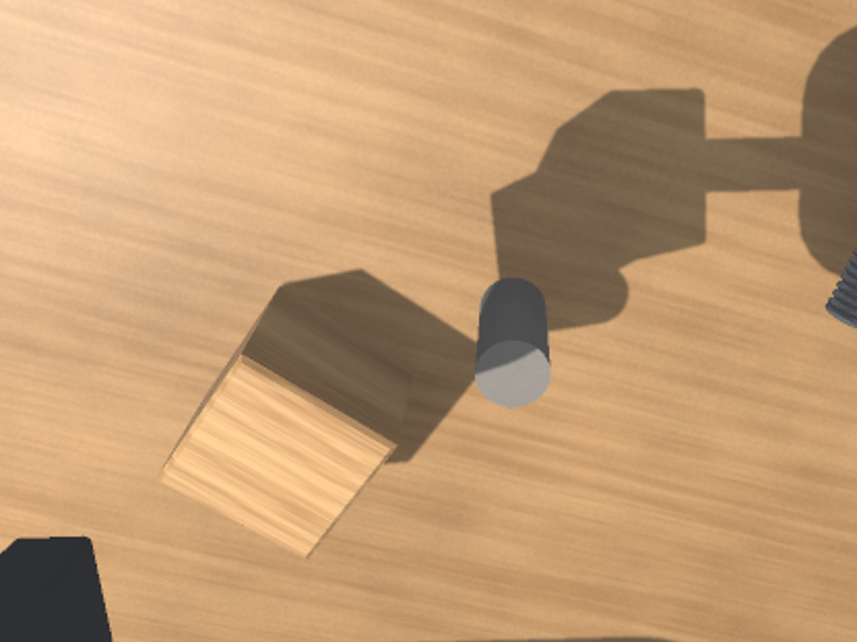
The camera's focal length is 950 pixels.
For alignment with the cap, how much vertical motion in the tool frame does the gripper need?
Up 0.9 centimetres
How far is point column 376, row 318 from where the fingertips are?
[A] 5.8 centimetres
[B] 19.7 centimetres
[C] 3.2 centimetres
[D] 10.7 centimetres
[D] 10.7 centimetres
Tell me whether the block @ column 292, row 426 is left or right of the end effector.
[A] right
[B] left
[B] left
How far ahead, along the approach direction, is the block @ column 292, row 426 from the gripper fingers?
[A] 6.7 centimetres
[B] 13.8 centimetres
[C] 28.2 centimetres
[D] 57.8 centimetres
[A] 6.7 centimetres
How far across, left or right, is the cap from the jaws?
Left 0.3 centimetres
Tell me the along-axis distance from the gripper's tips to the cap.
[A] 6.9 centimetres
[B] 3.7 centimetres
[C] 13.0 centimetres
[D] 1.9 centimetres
[A] 6.9 centimetres
